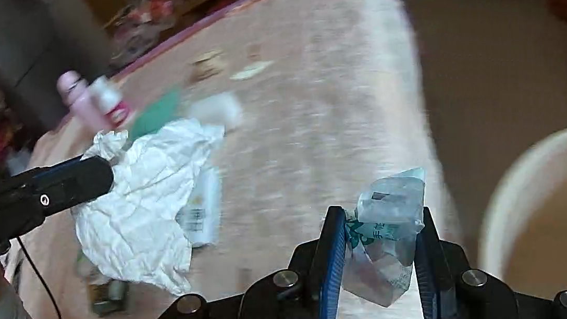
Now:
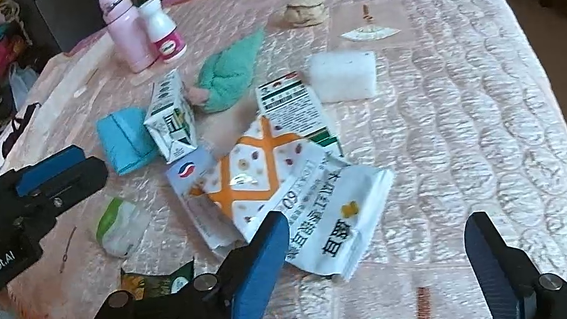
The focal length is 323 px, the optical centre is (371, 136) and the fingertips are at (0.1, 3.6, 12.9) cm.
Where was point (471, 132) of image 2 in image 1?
[304, 138]
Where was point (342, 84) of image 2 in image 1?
[211, 122]
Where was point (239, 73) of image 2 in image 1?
[154, 129]
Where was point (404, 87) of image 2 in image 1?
[264, 112]
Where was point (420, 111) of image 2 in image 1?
[271, 129]
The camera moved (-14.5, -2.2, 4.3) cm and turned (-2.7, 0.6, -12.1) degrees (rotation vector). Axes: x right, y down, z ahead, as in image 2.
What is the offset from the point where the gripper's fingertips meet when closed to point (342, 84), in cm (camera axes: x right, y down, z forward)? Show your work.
Match in image 1: (211, 122)
Lens distortion: too large to triangulate
Depth ≈ 27.6 cm
Right of the camera = (x - centre x) × depth / focal length = (342 - 371) × 27.6 / 323 = -2.5 cm
Down from the camera = (y - centre y) × depth / focal length = (84 - 136) × 27.6 / 323 = -4.4 cm
From the fingertips = (right, down, depth) - fingertips = (-2.5, -4.4, 27.6) - (0.1, 3.6, 12.9) = (-2.6, -8.0, 14.7) cm
Between the fingers? no
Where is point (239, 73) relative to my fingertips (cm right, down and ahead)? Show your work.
Match in image 1: (154, 129)
Lens distortion: too large to triangulate
Depth ≈ 31.0 cm
Right of the camera ≈ -13.7 cm
Down from the camera ≈ -6.6 cm
From the fingertips = (right, down, depth) - fingertips = (-13.7, -6.6, 31.0) - (0.1, 3.6, 12.9) = (-13.8, -10.2, 18.1) cm
Between the fingers? no
